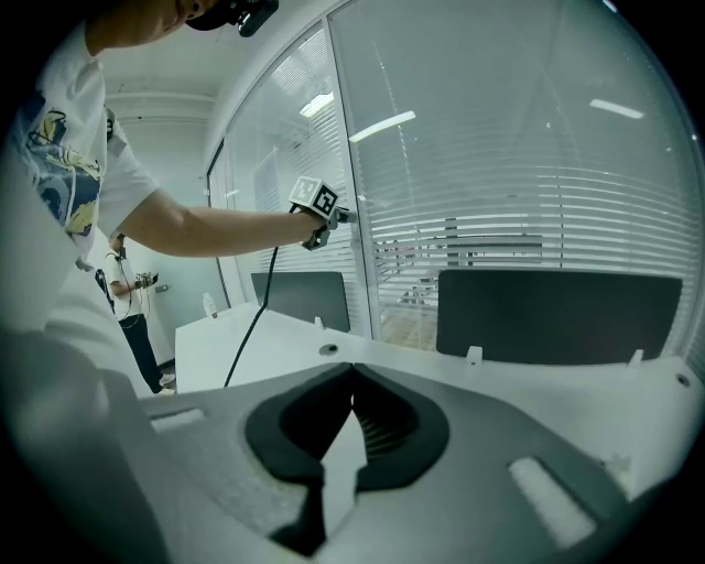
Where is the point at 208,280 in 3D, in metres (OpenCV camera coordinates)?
(-1.793, 0.009, 1.691)

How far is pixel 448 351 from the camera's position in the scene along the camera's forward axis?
0.40 metres

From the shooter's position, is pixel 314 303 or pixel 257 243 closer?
pixel 257 243

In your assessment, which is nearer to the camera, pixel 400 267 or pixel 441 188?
pixel 441 188

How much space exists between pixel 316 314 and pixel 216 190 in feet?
5.91

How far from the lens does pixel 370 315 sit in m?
0.55

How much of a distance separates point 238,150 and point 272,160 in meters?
0.60

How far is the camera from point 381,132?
39.3 centimetres

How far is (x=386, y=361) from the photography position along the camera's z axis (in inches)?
17.65

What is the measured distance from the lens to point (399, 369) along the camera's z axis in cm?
40.8

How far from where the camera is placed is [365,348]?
0.52 metres

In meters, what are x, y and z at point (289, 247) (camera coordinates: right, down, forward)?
(-0.292, -0.148, 0.727)

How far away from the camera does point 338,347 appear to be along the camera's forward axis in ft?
1.79

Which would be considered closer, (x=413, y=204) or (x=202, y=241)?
(x=202, y=241)

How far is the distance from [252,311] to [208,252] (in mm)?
903

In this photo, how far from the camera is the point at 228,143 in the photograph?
98.9 cm

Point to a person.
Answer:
[128, 296]

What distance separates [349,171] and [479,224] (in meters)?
0.39
